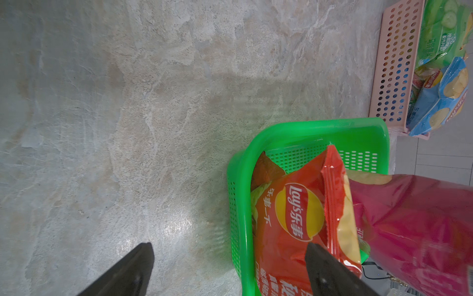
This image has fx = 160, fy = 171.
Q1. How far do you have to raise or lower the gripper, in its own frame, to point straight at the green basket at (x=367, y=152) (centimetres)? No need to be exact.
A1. down: 7 cm

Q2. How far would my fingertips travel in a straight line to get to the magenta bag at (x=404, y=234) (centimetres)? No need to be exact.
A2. about 18 cm

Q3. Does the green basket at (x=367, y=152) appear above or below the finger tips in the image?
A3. above

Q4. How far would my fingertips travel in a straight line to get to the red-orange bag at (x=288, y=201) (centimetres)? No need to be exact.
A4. about 7 cm

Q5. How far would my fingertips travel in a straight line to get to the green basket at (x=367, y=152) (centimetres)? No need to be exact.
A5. about 40 cm

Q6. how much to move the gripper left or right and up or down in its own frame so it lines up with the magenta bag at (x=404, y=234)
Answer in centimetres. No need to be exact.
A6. right: 17 cm, down: 5 cm

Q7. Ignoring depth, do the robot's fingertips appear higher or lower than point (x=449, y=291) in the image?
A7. higher

